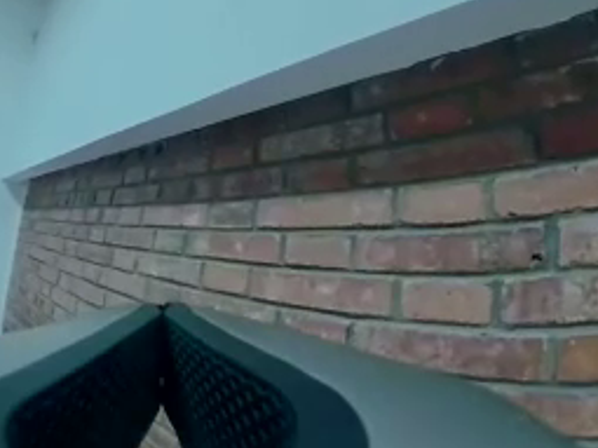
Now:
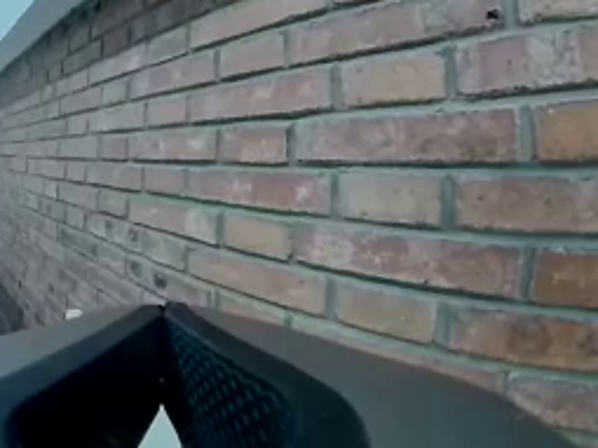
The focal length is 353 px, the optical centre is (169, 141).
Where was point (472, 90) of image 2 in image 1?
[512, 320]
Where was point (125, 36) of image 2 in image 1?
[186, 190]
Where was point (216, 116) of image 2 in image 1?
[278, 298]
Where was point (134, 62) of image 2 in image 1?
[194, 219]
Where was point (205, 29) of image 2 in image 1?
[272, 211]
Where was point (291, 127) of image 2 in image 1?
[351, 327]
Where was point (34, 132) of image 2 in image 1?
[71, 248]
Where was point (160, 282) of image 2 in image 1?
hidden
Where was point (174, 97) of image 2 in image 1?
[234, 267]
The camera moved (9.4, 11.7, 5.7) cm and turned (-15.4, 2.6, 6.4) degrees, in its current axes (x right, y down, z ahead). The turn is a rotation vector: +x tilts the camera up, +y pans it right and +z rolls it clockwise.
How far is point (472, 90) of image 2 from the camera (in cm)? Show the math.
In image 1: (512, 320)
Lens distortion: too large to triangulate
Estimated depth ≈ 26.1 cm
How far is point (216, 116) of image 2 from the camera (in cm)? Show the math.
In image 1: (278, 298)
Lens distortion: too large to triangulate
Estimated depth ≈ 51.0 cm
